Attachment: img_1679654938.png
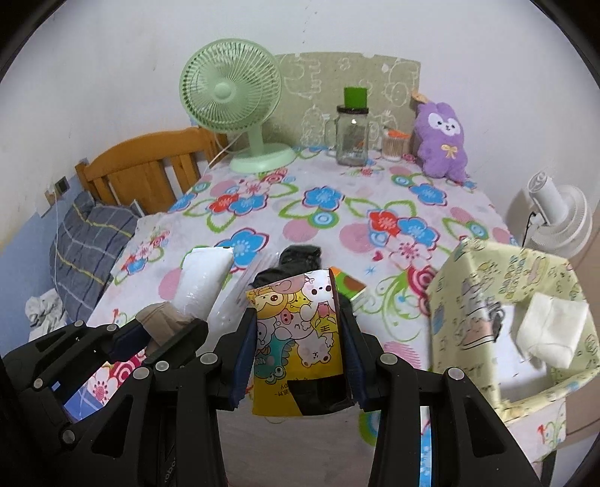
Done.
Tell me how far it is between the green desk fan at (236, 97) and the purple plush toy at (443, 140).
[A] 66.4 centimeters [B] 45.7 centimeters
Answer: B
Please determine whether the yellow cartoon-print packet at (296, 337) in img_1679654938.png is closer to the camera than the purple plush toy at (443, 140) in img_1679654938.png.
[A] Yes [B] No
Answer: A
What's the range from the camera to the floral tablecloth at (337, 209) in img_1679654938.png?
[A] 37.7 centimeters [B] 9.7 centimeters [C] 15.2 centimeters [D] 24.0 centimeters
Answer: A
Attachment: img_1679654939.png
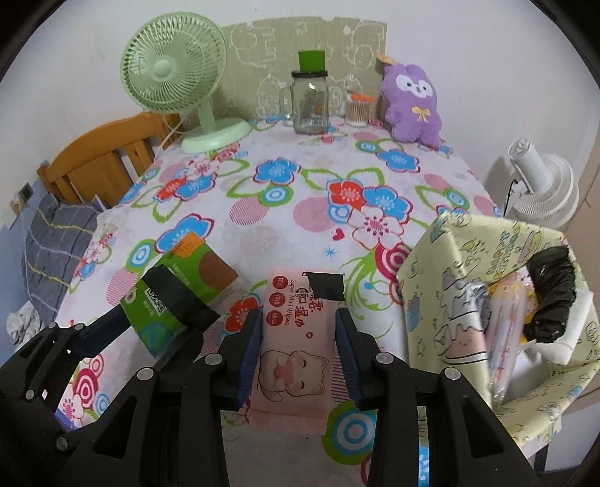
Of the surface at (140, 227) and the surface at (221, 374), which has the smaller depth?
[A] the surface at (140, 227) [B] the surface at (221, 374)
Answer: B
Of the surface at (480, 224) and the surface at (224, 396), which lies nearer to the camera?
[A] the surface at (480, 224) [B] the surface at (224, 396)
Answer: B
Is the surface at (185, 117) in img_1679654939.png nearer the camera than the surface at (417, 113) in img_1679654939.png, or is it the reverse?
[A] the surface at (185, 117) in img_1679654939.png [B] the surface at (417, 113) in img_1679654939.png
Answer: B
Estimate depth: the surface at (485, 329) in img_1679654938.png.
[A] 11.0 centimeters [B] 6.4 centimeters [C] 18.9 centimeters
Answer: A
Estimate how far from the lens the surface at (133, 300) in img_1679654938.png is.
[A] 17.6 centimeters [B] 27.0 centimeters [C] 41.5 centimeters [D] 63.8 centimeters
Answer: B
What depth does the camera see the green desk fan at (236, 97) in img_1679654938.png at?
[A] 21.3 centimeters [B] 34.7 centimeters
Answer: B
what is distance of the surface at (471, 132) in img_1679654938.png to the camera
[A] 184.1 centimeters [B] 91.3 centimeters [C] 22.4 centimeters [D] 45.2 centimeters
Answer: D
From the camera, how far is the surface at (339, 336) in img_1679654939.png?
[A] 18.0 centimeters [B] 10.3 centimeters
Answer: B
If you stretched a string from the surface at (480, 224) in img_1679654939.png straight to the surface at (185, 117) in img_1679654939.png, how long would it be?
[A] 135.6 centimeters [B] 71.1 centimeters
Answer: B
